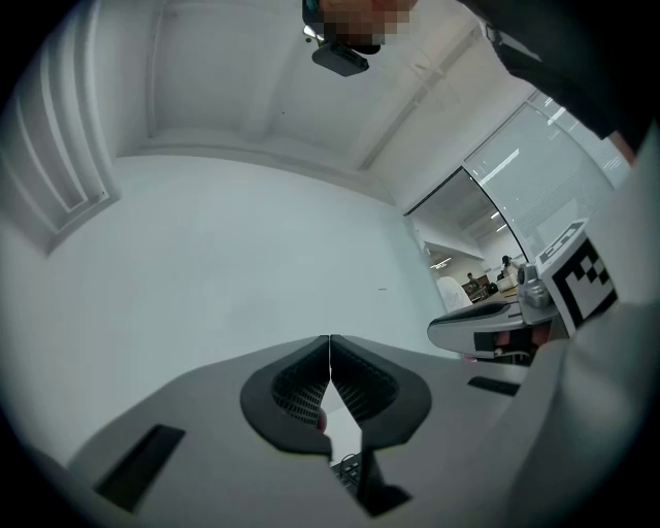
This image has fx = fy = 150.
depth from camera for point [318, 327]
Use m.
It's roughly 0.772 metres from the lens.
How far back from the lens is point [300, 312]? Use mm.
Close to 766 millimetres.
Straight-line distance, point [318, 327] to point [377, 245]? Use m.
Approximately 0.887 metres.
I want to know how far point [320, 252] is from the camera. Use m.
It's 1.004 metres away.
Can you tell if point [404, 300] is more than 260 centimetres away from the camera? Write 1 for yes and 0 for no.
0
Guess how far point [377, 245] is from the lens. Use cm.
Estimated at 133.6 centimetres.
